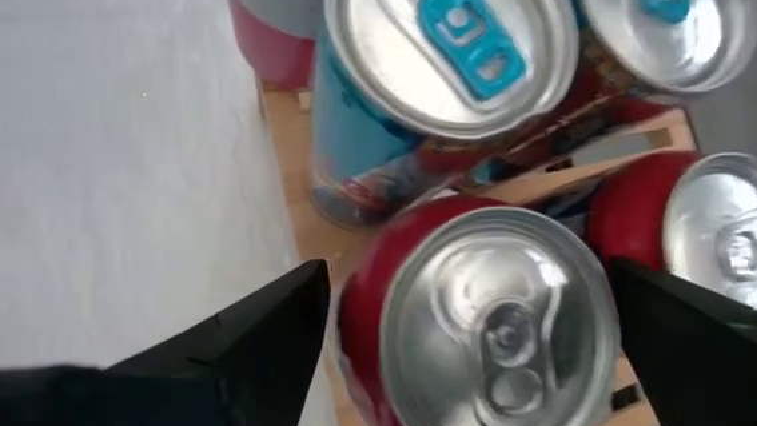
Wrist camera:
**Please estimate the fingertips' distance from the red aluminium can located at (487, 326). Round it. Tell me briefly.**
The red aluminium can located at (487, 326) lies roughly 1 inch from the fingertips.

